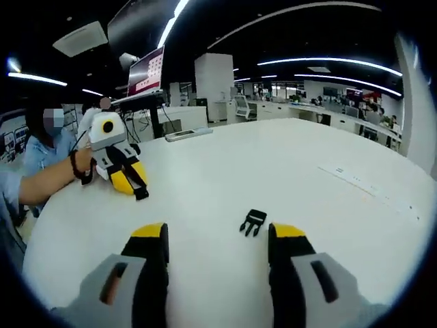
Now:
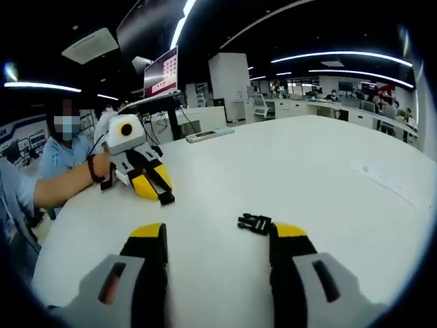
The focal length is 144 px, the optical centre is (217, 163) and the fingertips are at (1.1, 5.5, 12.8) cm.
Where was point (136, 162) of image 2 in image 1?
[115, 159]
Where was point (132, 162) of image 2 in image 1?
[112, 158]
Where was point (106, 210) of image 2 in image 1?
[88, 205]
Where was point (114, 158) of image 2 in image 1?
[95, 154]
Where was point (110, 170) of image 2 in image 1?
[91, 165]
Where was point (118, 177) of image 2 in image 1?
[98, 172]
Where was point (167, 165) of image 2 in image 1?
[144, 162]
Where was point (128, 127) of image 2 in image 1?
[109, 124]
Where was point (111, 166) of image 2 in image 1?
[92, 161]
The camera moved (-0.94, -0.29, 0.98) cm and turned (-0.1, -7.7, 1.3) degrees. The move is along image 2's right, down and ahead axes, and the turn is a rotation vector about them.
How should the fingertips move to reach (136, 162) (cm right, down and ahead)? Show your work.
Match in image 1: (115, 159)
Lens distortion: too large to triangulate
Estimated depth ≈ 22.3 cm
Right of the camera ≈ -14.3 cm
Down from the camera ≈ 0.0 cm
Offset = (right, down, depth) − fingertips = (-14.3, 0.0, 22.3) − (1.1, 5.5, 12.8) = (-15.4, -5.5, 9.5) cm
Would the fingertips close on that exact spot? no
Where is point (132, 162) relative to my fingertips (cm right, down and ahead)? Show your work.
Match in image 1: (112, 158)
Lens distortion: too large to triangulate
Estimated depth ≈ 22.2 cm
Right of the camera ≈ -15.0 cm
Down from the camera ≈ -0.1 cm
Offset = (right, down, depth) − fingertips = (-15.0, -0.1, 22.2) − (1.1, 5.5, 12.8) = (-16.1, -5.6, 9.4) cm
Would the fingertips close on that exact spot? no
